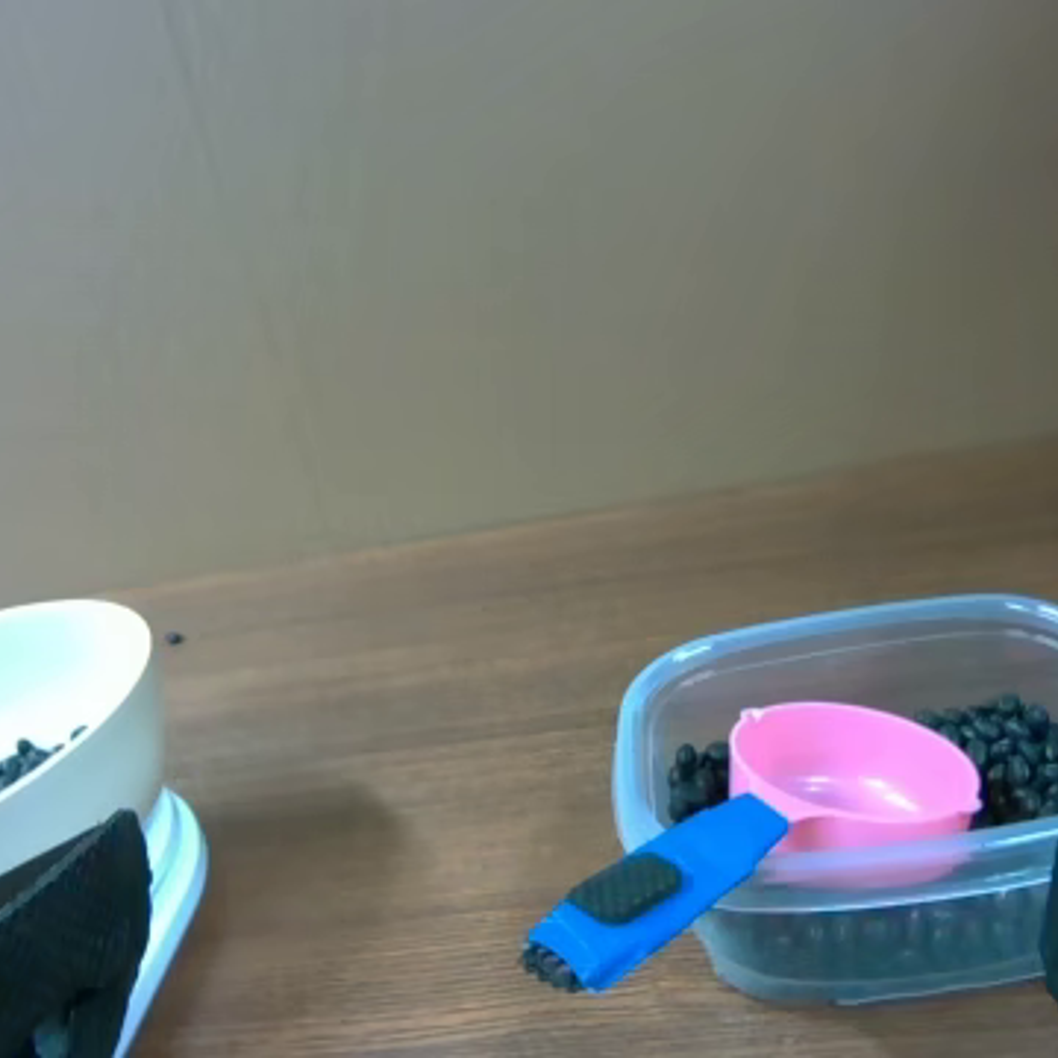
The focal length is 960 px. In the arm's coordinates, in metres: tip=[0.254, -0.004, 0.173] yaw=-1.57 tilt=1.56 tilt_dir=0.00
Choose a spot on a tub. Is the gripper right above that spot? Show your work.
Tub: at (862, 941)
Spot straight below the gripper: below the image
Offset right in the image ≈ 0.041 m
Offset up in the image ≈ 0.111 m
Image right, in the arm's axes = (cos(yaw), sin(yaw)) = (cos(-1.57), sin(-1.57)) = (0.001, -1.000)
Image up, in the arm's axes = (-sin(yaw), cos(yaw)) = (1.000, 0.001)
Move = offset right * image right + offset up * image up = 0.041 * (0.001, -1.000) + 0.111 * (1.000, 0.001) = (0.111, -0.041) m
Target = tip + move = (0.254, -0.004) + (0.111, -0.041) = (0.365, -0.045) m
Length of the move = sqrt(0.111^2 + (-0.041)^2) = 0.118 m
Lined up (within 0.02 m)? 0.118 >= 0.02, so no
